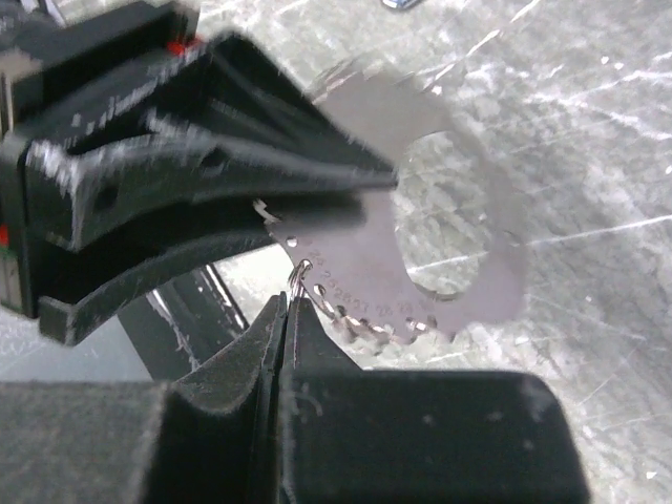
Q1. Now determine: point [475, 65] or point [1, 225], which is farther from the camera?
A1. point [475, 65]

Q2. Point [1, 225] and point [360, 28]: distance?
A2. approximately 35.9 cm

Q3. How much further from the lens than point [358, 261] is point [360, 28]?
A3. approximately 21.7 cm

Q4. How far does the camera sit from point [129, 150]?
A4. approximately 10.1 cm

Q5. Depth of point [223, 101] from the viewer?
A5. approximately 15.0 cm

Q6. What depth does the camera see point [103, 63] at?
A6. approximately 11.6 cm

